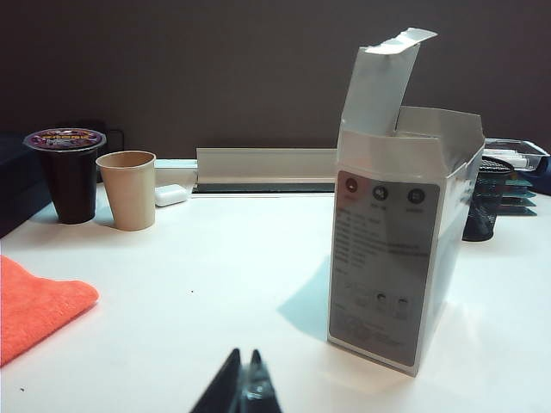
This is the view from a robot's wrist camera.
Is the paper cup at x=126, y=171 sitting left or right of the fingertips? left
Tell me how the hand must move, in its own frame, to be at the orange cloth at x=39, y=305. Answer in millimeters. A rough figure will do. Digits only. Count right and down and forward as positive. [-219, 178, 208]
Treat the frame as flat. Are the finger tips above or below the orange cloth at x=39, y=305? below
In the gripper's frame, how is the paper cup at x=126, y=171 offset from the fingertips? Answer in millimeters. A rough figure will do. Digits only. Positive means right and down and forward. [-189, 118, 382]
